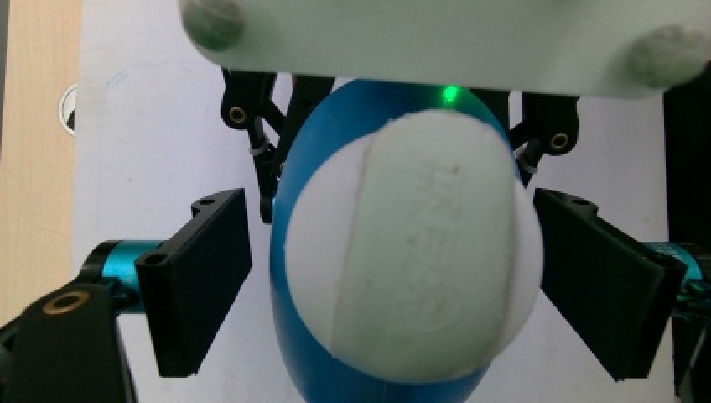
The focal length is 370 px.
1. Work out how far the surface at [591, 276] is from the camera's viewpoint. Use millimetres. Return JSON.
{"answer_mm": 79}
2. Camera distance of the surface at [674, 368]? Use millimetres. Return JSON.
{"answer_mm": 287}
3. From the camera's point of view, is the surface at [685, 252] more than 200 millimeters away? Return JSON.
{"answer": false}
